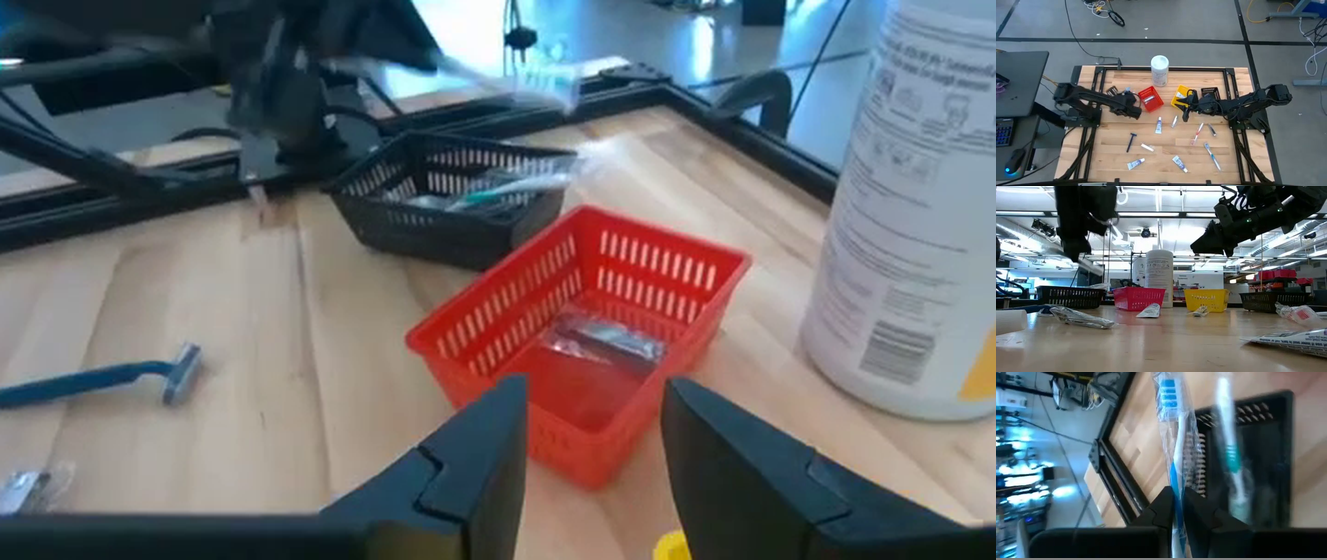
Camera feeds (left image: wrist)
My fingers vs the tall white can seen at [971, 179]: how far apart, left to right, in millimetres? -> right 146
how far is the tall white can seen at [971, 179] off the gripper line vertically in the hand cam
(Unit: millimetres) -> up 18
how far ahead of the gripper tips is the tall white can seen at [971, 179] along its axis
(Unit: millimetres) Digits only. -> 126
